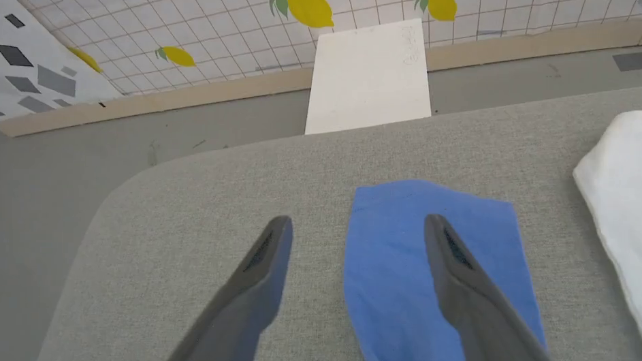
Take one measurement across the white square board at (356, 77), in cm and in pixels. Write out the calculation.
True size ≈ 22.0 cm
Endpoints: (311, 84), (426, 67)
Size in the image = √((426 − 311)² + (84 − 67)²) = 116 px
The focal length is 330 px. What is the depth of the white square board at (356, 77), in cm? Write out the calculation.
Depth = focal length × true size ÷ size in the image = 330 × 22.0 ÷ 116 = 62.6 cm
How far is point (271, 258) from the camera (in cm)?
9.2
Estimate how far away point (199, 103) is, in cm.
91.7
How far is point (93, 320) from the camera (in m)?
0.261
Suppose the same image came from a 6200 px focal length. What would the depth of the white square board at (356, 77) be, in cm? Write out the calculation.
Depth = focal length × true size ÷ size in the image = 6200 × 22.0 ÷ 116 = 1175.9 cm
